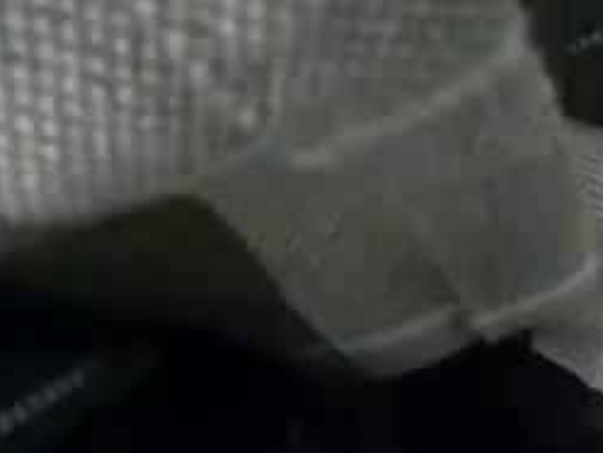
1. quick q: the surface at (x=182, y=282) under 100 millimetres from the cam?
Yes
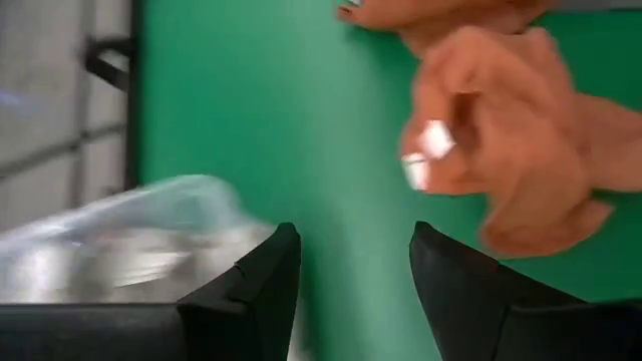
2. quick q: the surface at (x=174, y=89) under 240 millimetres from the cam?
No
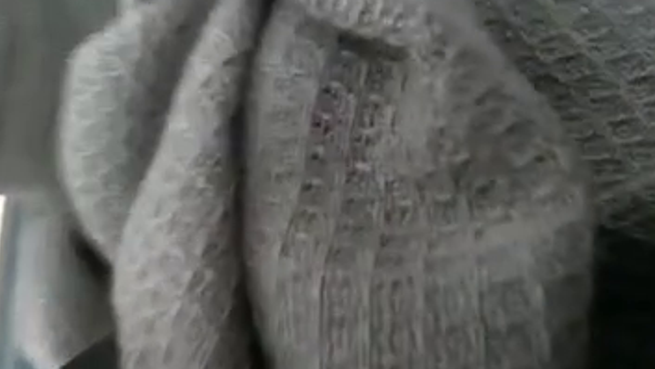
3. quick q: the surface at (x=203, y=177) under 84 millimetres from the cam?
Yes
